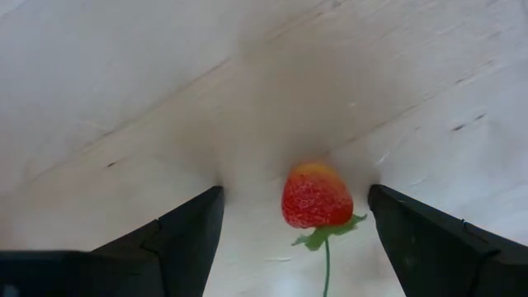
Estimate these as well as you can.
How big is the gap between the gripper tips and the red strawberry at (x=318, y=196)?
2.3 centimeters.
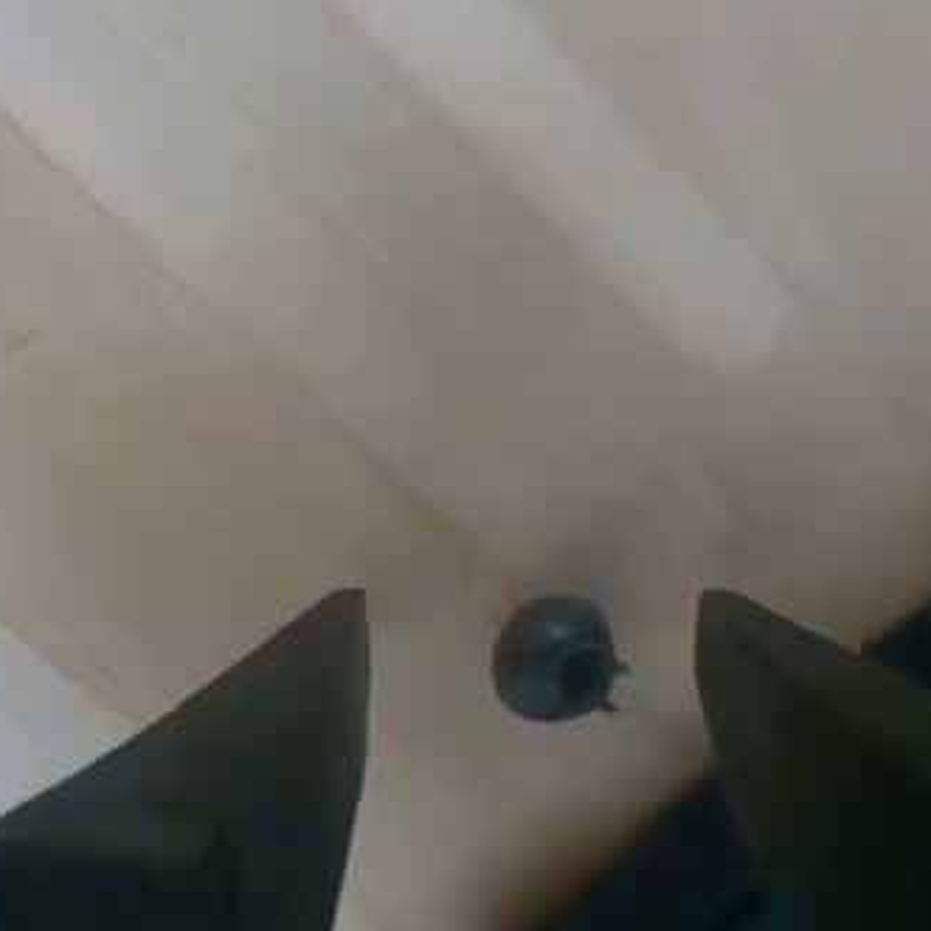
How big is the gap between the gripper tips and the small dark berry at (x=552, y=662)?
0.5 centimeters.
